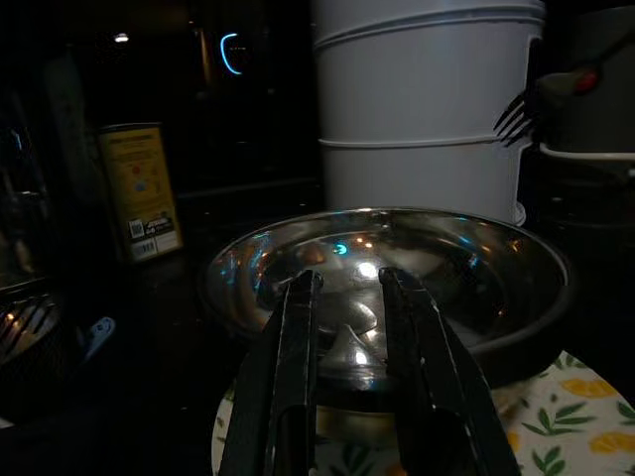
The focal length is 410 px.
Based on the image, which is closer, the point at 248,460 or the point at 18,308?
the point at 248,460

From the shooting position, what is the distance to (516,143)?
338 mm

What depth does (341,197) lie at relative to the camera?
40.8cm

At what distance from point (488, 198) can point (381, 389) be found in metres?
0.292

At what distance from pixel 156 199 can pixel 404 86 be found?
0.929 feet

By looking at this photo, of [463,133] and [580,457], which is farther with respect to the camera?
[463,133]

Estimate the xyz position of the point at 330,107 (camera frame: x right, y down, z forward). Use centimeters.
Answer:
(1.0, -12.5, 39.1)

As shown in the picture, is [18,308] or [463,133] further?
[463,133]

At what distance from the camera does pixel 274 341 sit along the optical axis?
81 millimetres

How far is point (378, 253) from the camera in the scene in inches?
9.14

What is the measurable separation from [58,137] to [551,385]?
39.1 centimetres

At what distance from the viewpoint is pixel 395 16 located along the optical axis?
12.36 inches

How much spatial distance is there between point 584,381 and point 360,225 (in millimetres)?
136

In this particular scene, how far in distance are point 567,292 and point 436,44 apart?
0.786 feet

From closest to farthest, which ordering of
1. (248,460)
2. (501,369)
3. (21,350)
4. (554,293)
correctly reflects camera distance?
(248,460) < (501,369) < (554,293) < (21,350)

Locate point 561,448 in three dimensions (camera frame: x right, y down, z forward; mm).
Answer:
(91, 80, 152)

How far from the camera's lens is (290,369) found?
0.073m

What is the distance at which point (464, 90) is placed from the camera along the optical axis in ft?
1.049

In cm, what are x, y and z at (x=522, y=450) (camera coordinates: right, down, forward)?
(7.6, 8.0, 15.1)

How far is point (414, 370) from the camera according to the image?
76mm

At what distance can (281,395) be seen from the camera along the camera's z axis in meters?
0.069

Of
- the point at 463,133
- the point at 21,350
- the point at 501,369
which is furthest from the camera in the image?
the point at 463,133

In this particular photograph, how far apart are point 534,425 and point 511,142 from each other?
24.5cm
